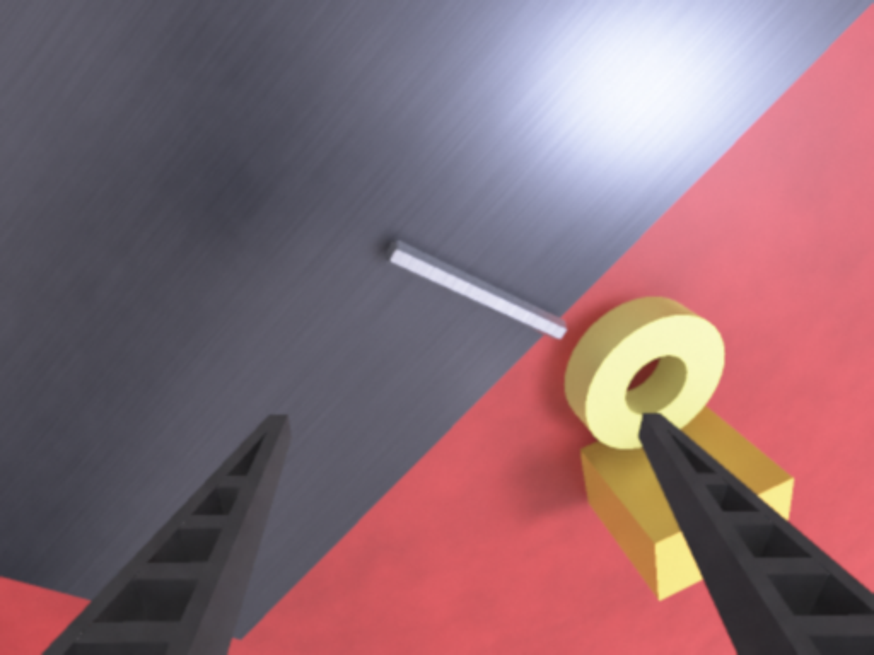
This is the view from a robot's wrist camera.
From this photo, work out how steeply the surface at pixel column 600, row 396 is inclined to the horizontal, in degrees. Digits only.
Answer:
0
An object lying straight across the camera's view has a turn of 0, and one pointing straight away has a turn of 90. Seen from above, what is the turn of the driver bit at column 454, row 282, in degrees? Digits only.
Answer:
31
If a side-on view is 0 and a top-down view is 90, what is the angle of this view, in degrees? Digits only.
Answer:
57
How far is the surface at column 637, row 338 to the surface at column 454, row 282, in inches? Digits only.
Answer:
3.3
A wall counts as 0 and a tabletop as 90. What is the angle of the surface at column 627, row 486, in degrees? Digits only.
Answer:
0
